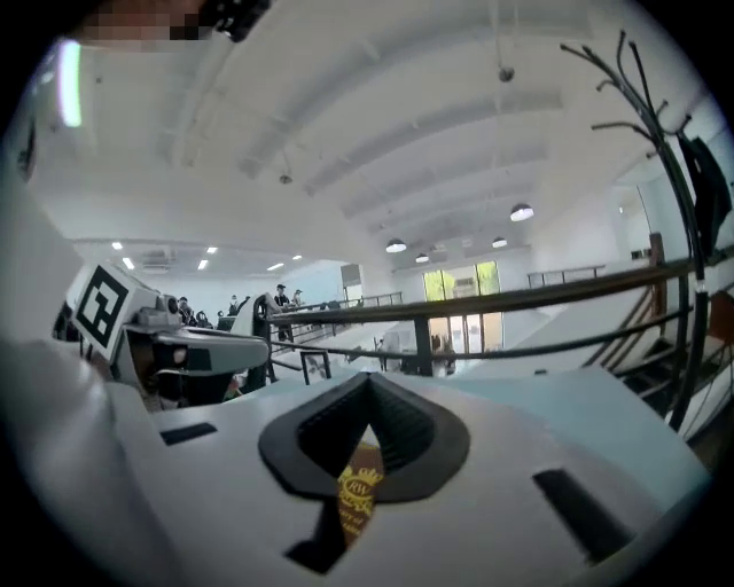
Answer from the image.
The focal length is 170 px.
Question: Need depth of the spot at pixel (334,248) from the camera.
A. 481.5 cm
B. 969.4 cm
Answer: A

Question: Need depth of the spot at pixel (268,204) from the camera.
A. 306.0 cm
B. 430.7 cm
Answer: A

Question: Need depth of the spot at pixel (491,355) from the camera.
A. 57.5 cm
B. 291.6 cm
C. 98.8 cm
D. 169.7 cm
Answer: A

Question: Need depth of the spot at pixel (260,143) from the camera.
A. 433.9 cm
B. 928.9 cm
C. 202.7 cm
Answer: C

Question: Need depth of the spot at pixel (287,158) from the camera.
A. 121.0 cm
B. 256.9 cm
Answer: B

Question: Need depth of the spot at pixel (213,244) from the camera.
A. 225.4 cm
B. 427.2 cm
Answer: A

